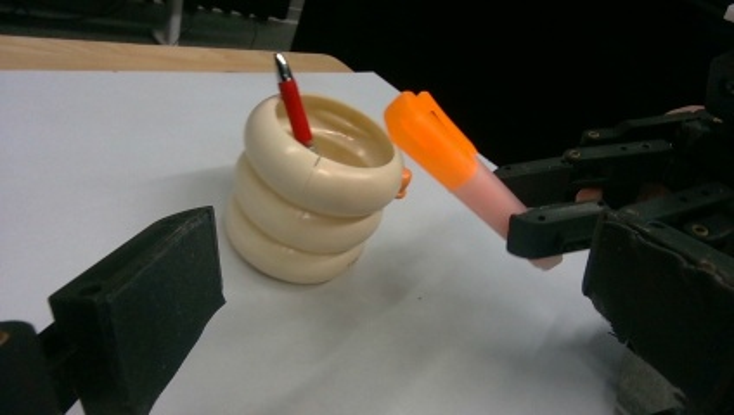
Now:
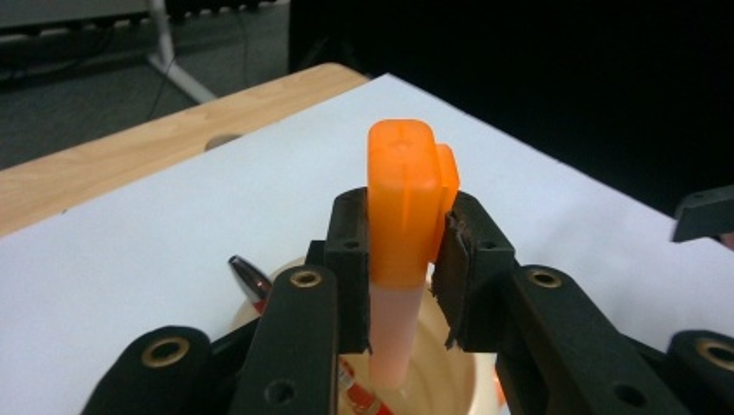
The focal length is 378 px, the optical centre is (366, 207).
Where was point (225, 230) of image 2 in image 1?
[234, 118]
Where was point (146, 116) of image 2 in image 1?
hidden
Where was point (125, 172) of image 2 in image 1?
[159, 70]
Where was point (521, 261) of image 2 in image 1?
[442, 200]
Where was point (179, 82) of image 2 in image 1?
hidden
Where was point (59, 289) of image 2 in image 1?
[112, 111]
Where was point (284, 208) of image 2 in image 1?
hidden
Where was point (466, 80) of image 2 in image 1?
hidden
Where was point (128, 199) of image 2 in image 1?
[165, 80]
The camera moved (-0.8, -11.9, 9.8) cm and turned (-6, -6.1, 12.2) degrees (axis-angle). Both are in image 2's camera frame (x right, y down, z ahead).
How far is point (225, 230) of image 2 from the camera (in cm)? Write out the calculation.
Same point in image 1: (234, 118)
Lens distortion: small
With the camera's turn undone = (234, 118) rotated by (6, 6.1, -12.2) degrees = (255, 105)
Parallax in y = 105 - 230 = -125 px
Pixels from centre = 105 - 207 = -102 px
Depth = (focal length * move down - pixels from centre * move ahead) / parallax = (378 * (-11.9) - (-102) * 9.8) / (-125) = (-4498.2 - (-999.6)) / (-125) = -3498.6 / (-125) = 28.0 cm
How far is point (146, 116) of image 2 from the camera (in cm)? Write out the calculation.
Same point in image 1: hidden, so can't triangulate
Estimated depth ≈ 137.0 cm
